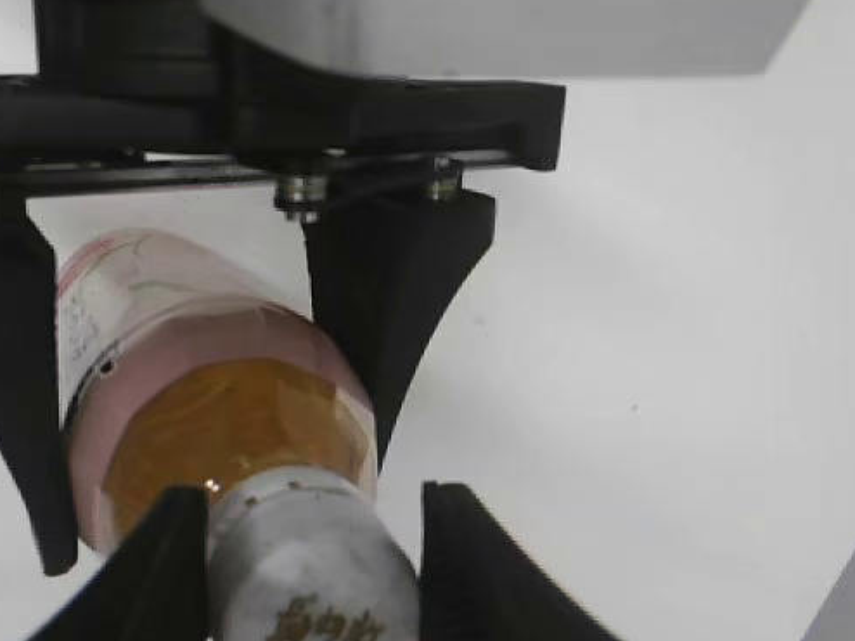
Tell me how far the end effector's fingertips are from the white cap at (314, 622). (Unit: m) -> approx 0.012 m
